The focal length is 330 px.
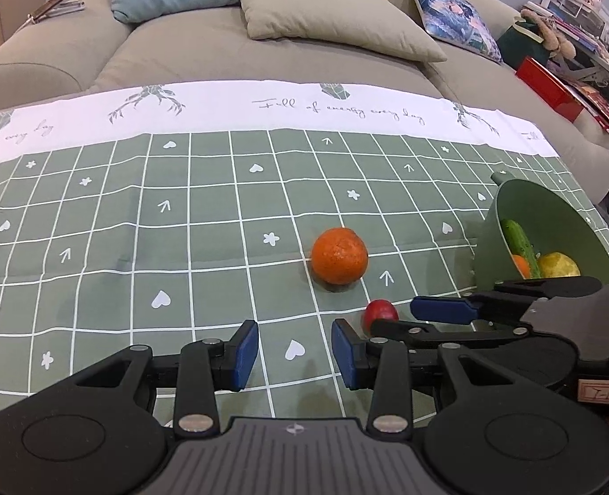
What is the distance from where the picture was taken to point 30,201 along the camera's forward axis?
0.871 feet

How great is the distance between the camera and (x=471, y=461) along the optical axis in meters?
0.045

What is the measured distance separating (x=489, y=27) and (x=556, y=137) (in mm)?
701

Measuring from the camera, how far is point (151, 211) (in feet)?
0.938

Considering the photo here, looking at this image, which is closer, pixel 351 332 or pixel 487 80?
pixel 351 332

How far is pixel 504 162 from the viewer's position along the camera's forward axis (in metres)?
0.473

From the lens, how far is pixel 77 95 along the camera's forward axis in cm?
41.6

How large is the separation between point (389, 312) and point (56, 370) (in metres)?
0.258

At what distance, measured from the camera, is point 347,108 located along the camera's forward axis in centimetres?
46.8

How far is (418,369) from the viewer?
9.2 cm

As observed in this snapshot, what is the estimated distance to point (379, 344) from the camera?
10.7cm

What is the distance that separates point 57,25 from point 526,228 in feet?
3.150

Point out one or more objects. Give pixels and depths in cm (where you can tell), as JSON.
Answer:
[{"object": "grey sofa", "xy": [186, 54], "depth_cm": 51.6}, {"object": "red fruit", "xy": [379, 314]}, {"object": "red box", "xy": [555, 90], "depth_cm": 77.8}, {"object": "orange", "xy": [339, 256], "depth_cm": 24.8}]

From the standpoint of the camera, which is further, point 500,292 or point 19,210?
point 19,210

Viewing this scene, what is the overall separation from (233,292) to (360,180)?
195 mm

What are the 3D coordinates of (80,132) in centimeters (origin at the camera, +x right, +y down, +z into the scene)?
(-29.6, -15.4, 34.6)

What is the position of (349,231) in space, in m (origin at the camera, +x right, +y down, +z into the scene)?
(0.036, -0.013, 0.265)

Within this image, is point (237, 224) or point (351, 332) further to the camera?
point (237, 224)
